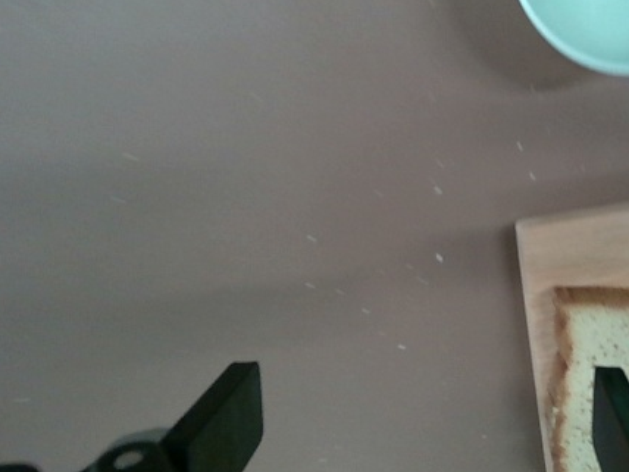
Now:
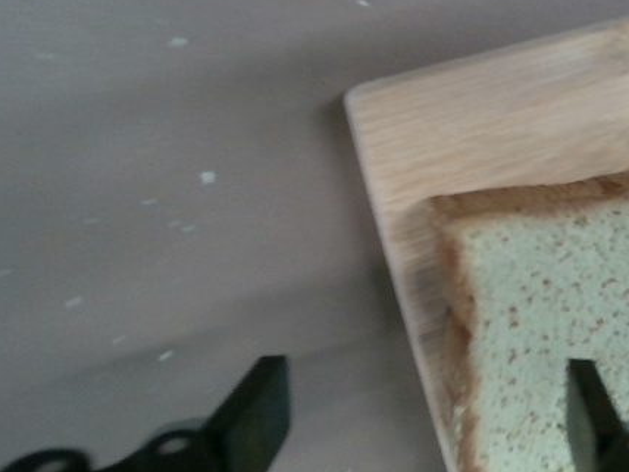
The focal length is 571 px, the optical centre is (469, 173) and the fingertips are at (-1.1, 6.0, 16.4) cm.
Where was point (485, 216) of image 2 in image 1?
[583, 304]
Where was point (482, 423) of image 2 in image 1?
[568, 421]
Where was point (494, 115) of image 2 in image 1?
[597, 245]
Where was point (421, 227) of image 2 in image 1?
[548, 302]
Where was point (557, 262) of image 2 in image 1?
[623, 336]
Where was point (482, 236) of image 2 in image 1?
[581, 314]
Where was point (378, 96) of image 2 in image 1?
[533, 227]
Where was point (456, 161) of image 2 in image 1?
[573, 268]
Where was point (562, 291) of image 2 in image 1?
[624, 353]
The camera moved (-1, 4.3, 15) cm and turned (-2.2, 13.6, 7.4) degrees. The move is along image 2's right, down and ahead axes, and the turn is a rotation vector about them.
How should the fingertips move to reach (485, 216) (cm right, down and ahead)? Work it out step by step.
In image 1: (583, 304)
Lens distortion: small
With the camera's turn undone = (583, 304) rotated by (2.2, -13.6, -7.4) degrees = (460, 272)
Parallax in y = 272 − 216 = 56 px
Pixels from centre = 272 − 173 = 99 px
Depth = (focal length × move down − pixels from centre × move ahead) / parallax = (571 × 4.3 − 99 × 15) / 56 = (2455.3 − 1485) / 56 = 970.3 / 56 = 17.3 cm
Right of the camera = (x − centre x) × depth / focal length = (485 − 469) × 17.3 / 571 = 0.5 cm
Down from the camera = (y − centre y) × depth / focal length = (216 − 173) × 17.3 / 571 = 1.3 cm
From the fingertips = (right, down, depth) − fingertips = (0.5, 1.3, 17.3) − (-1.1, 6.0, 16.4) = (1.6, -4.7, 0.9) cm
Is that point where the fingertips would close? no
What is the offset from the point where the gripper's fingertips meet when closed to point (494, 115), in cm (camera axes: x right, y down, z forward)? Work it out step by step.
In image 1: (597, 245)
Lens distortion: small
With the camera's turn undone = (597, 245) rotated by (2.2, -13.6, -7.4) degrees = (466, 213)
Parallax in y = 213 − 115 = 98 px
Pixels from centre = 213 − 173 = 40 px
Depth = (focal length × move down − pixels from centre × move ahead) / parallax = (571 × 4.3 − 40 × 15) / 98 = (2455.3 − 600) / 98 = 1855.3 / 98 = 18.9 cm
Right of the camera = (x − centre x) × depth / focal length = (494 − 469) × 18.9 / 571 = 0.8 cm
Down from the camera = (y − centre y) × depth / focal length = (115 − 173) × 18.9 / 571 = -1.9 cm
From the fingertips = (right, down, depth) − fingertips = (0.8, -1.9, 18.9) − (-1.1, 6.0, 16.4) = (1.9, -7.9, 2.5) cm
Is that point where the fingertips would close? no
